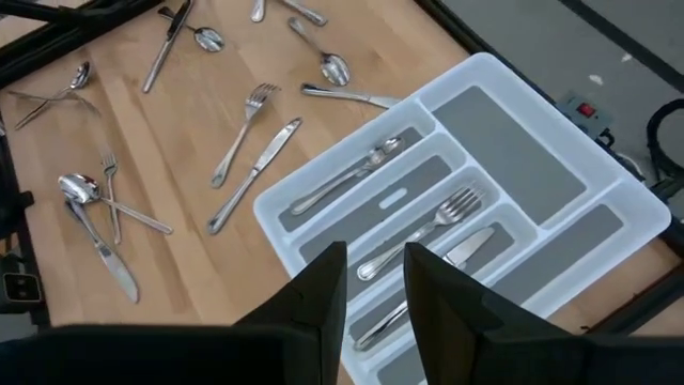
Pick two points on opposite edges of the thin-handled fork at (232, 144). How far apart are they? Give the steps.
Physical span ≈ 18.0 cm
Opposite edges: (212, 179), (269, 84)
Apparent span = √((269 − 212)² + (179 − 84)²) = 111 px
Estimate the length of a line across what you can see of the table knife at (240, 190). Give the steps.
Physical span ≈ 21.3 cm
Opposite edges: (208, 232), (296, 118)
Apparent span = √((296 − 208)² + (232 − 118)²) = 144 px
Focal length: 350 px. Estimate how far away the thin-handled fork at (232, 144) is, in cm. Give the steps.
Depth = focal length × physical span / apparent span = 350 × 18.0 / 111 = 56.8 cm
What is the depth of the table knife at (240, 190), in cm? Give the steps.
Depth = focal length × physical span / apparent span = 350 × 21.3 / 144 = 51.8 cm
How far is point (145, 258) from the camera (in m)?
0.488
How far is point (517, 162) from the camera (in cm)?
46.0
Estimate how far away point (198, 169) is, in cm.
52.9
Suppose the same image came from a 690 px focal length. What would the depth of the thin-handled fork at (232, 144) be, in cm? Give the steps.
Depth = focal length × physical span / apparent span = 690 × 18.0 / 111 = 111.9 cm
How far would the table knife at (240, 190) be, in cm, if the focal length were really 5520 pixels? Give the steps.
Depth = focal length × physical span / apparent span = 5520 × 21.3 / 144 = 816.5 cm
